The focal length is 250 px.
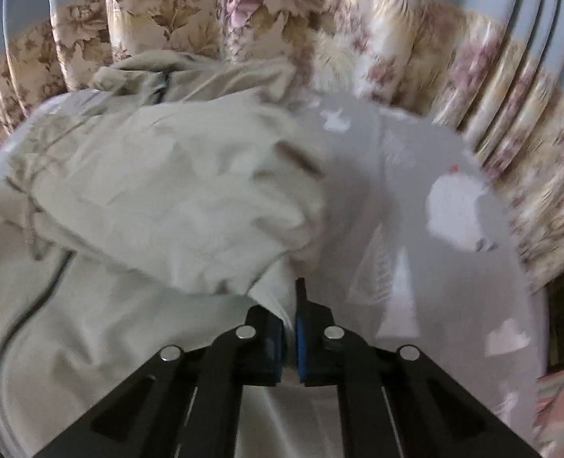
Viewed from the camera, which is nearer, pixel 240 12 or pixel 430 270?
pixel 430 270

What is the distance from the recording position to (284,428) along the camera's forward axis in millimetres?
107

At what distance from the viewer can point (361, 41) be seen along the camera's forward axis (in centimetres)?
30.8

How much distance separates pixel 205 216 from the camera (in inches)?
5.01

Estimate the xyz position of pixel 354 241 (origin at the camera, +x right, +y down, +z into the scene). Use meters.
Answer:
(0.057, 0.010, 0.186)

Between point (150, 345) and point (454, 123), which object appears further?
point (454, 123)

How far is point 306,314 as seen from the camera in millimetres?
90

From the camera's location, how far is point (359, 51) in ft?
1.065

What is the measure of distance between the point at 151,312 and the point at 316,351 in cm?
11.4

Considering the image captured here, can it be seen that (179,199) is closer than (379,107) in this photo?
Yes

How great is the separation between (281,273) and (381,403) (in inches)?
2.81

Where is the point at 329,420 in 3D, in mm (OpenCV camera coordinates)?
(27, 115, 111)

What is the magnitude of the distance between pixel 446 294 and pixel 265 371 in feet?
0.558

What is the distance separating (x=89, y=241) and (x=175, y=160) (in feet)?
0.277

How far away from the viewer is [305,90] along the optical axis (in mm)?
350

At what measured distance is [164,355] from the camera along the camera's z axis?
0.065 metres

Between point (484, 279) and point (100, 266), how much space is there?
1.090 ft

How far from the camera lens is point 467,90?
11.34 inches

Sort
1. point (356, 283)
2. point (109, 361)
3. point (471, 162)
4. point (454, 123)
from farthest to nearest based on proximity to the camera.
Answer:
point (454, 123)
point (471, 162)
point (356, 283)
point (109, 361)

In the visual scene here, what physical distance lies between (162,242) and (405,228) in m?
0.191

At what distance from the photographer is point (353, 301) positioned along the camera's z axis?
6.22 inches

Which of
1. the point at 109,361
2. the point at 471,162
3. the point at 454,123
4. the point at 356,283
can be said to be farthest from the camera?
the point at 454,123

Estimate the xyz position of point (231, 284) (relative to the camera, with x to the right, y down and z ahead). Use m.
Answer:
(-0.025, 0.027, 0.117)
